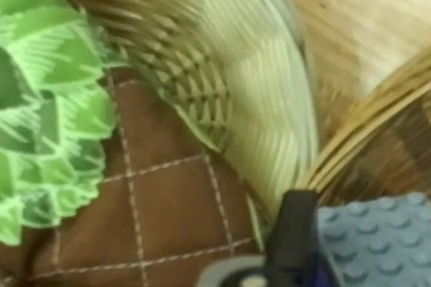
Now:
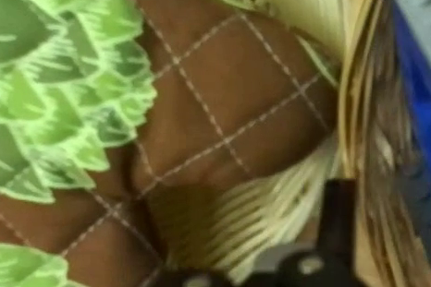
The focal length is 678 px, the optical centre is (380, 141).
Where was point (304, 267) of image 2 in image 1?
on the gripper
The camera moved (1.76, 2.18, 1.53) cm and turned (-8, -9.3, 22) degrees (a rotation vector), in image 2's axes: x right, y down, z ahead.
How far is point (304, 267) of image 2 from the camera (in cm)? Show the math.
In image 1: it moves with the camera, so can't triangulate
Depth by eye ≈ 11.8 cm
